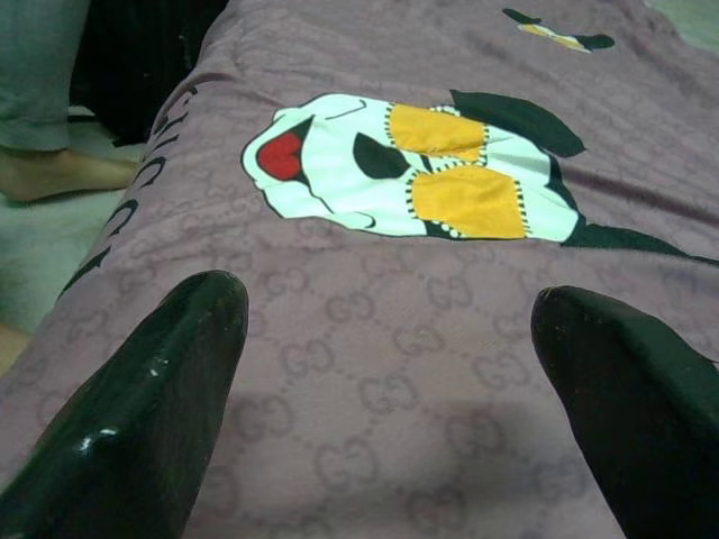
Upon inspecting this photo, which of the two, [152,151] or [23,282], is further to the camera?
[23,282]

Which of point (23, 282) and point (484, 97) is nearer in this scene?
point (484, 97)

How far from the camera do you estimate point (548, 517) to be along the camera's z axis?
12.5 cm

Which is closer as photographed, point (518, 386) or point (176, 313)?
point (176, 313)

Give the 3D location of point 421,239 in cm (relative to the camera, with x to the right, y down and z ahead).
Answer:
(2.5, -1.3, 19.9)

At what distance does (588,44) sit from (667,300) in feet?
1.703

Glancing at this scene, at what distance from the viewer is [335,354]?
145 mm

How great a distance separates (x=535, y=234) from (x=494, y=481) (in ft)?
0.497

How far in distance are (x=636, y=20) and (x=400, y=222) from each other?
0.717 metres

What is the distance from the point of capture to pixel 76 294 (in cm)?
18.4

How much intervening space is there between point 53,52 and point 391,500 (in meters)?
0.826

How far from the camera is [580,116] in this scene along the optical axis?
0.378m

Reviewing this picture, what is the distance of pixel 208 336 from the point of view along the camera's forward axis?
7.8 centimetres

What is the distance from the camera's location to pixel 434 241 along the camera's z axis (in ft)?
0.647

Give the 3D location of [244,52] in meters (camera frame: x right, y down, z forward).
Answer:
(-0.095, -0.173, 0.362)

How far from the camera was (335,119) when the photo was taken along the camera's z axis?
300 millimetres

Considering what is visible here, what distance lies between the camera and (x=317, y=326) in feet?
0.502
